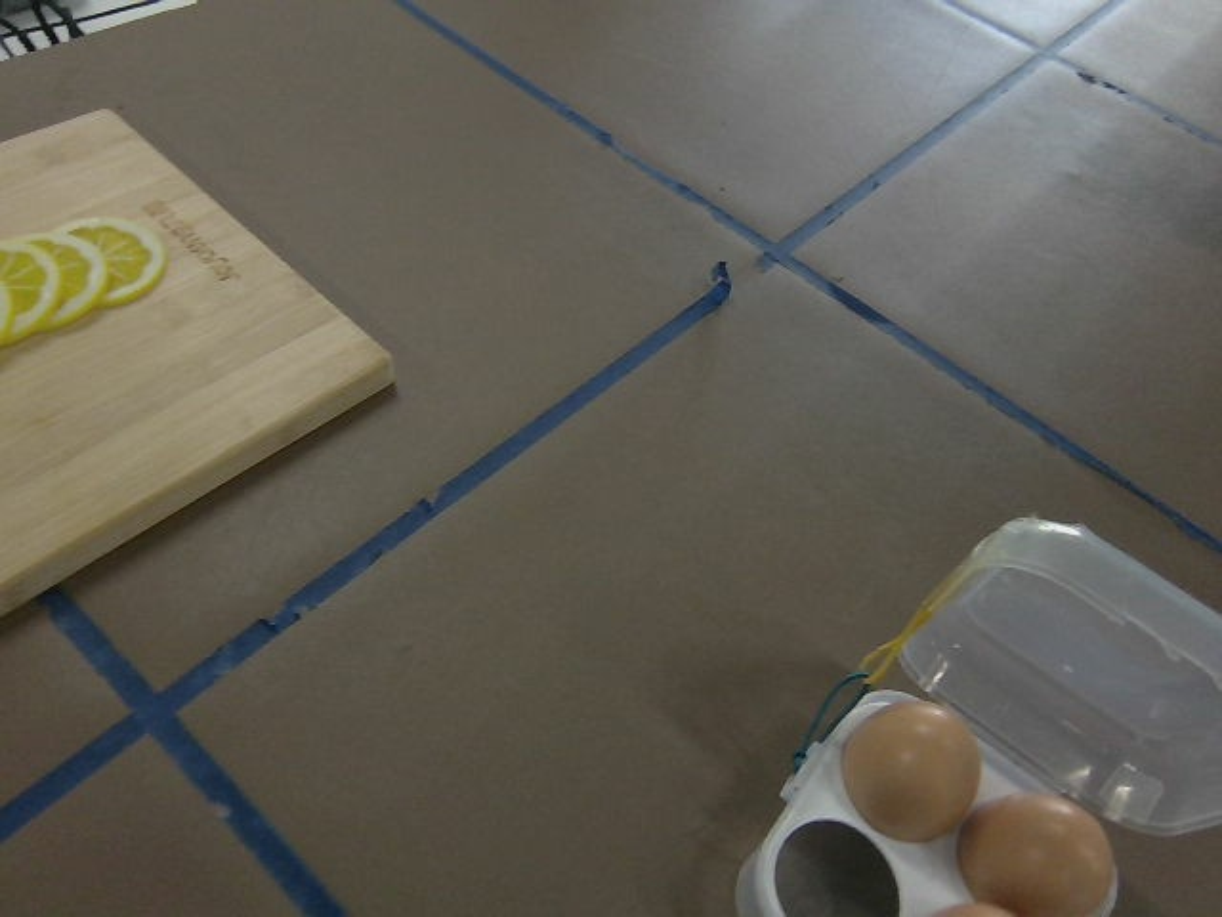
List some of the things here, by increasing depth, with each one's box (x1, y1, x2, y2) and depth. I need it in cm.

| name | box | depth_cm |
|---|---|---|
| brown egg | [959, 793, 1115, 917] | 27.4 |
| plastic egg carton | [737, 692, 1048, 917] | 28.3 |
| brown egg | [842, 701, 981, 842] | 28.4 |
| wooden cutting board | [0, 111, 393, 615] | 36.3 |
| yellow lemon slice | [0, 241, 61, 344] | 39.4 |
| yellow lemon slice | [23, 233, 109, 331] | 40.1 |
| yellow lemon slice | [59, 218, 166, 308] | 41.6 |

